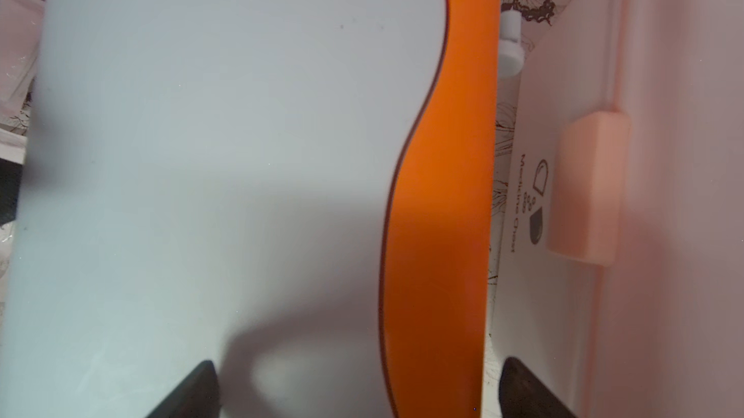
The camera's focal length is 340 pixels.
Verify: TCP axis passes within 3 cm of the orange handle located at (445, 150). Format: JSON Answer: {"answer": false}
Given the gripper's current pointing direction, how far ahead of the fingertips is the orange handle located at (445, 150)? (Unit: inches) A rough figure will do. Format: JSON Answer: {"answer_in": 1}
